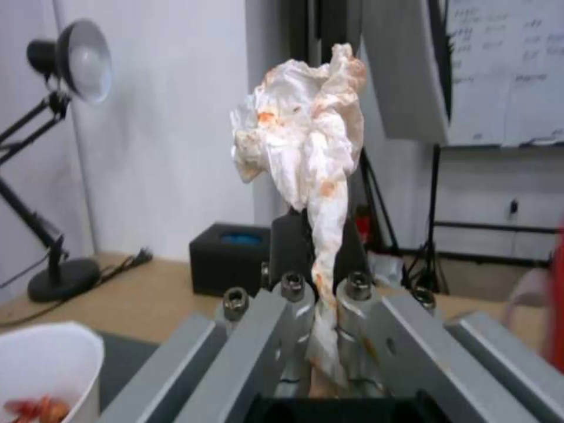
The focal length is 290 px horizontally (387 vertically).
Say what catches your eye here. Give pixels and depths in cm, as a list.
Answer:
- tissue (305,124): 13.1 cm

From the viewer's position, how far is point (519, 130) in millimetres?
2191

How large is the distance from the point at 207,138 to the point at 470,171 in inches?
99.17

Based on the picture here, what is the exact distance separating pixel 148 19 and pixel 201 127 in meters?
0.234

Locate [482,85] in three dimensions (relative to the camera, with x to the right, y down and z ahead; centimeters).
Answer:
(155.3, -73.9, 220.6)

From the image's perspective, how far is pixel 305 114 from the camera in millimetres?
133

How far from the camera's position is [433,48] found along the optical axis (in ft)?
4.341

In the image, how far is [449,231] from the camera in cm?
259.8

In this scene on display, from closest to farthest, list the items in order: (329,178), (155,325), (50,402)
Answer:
(329,178), (50,402), (155,325)

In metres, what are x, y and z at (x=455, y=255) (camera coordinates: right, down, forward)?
(1.569, 0.303, 2.596)

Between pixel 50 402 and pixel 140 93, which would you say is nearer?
pixel 50 402

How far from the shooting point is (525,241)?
243.1 centimetres

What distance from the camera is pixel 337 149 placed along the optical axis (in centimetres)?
11.8

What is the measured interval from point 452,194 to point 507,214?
17.94 inches

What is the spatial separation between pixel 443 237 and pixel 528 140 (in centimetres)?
84.3

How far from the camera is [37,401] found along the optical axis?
0.389 metres

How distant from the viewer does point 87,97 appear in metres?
0.594

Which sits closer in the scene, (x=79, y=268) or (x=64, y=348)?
(x=64, y=348)
